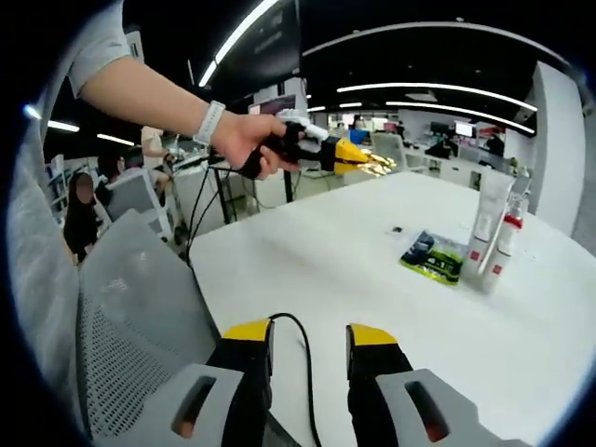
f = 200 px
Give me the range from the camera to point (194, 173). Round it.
142 centimetres

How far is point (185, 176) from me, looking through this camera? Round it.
138 centimetres

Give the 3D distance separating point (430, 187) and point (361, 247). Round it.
61 centimetres

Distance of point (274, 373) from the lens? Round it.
17 centimetres

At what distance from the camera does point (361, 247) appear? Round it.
37 centimetres

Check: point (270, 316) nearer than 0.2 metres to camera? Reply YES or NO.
NO

